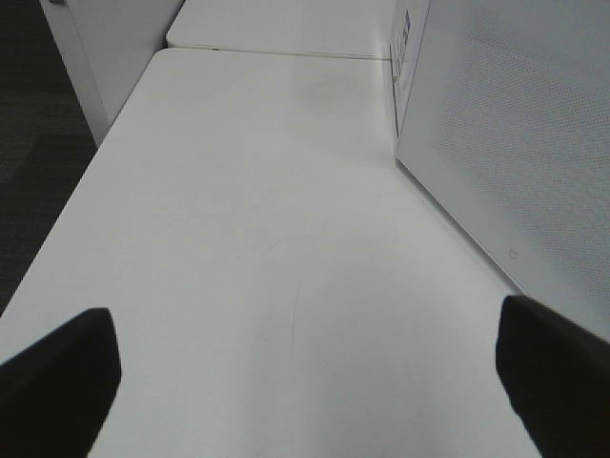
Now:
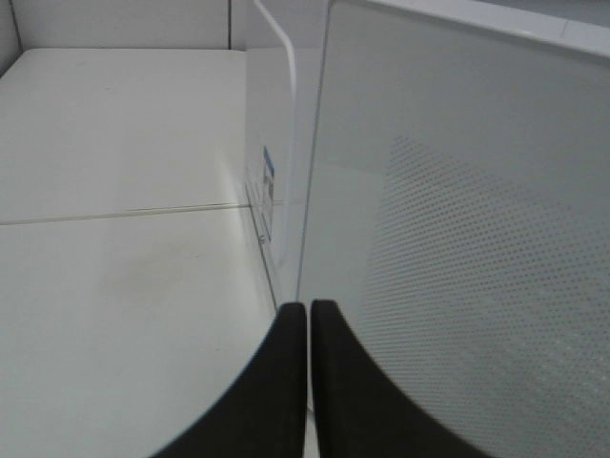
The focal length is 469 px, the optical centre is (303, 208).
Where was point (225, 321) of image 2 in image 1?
[363, 124]
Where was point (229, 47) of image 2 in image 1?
out of view
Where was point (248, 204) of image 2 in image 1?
[389, 58]
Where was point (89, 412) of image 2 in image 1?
[287, 152]
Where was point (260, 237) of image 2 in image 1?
[394, 77]
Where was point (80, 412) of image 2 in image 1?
[283, 151]
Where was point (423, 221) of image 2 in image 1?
[474, 46]
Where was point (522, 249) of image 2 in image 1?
[511, 58]
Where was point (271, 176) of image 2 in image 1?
[407, 31]
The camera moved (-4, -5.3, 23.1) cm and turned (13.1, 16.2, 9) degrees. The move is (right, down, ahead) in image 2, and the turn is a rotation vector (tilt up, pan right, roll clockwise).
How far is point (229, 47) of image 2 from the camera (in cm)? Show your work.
Same point in image 1: out of view, so can't triangulate
Depth ~ 101.7 cm
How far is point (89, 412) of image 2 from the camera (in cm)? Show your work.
Same point in image 1: (287, 152)
Lens distortion: small
With the camera's turn undone = (287, 152) rotated by (-13.1, -16.2, -9) degrees = (149, 274)
Parallax in y = 274 - 412 = -138 px
Pixels from centre = 274 - 208 = 66 px
Depth = (focal length * move down - pixels from centre * move ahead) / parallax = (469 * (-5.3) - 66 * 23.1) / (-138) = (-2485.7 - 1524.6) / (-138) = -4010.3 / (-138) = 29.1 cm
